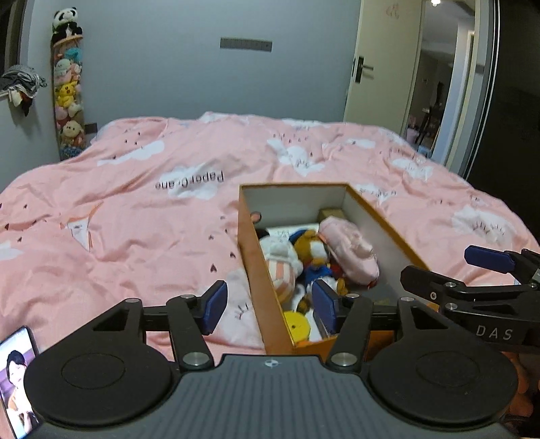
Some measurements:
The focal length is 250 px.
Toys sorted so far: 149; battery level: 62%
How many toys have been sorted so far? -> So far, 149 toys have been sorted.
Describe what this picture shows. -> A bed with a pink patterned cover has an open box of stuffed toys on it, with black gripper parts in the foreground and an open doorway behind.
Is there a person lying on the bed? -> No, nobody is there.
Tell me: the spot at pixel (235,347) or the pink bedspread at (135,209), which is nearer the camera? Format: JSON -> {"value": "spot at pixel (235,347)"}
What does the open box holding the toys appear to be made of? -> Brown cardboard
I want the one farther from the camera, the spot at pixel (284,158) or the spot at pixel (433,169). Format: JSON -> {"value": "spot at pixel (433,169)"}
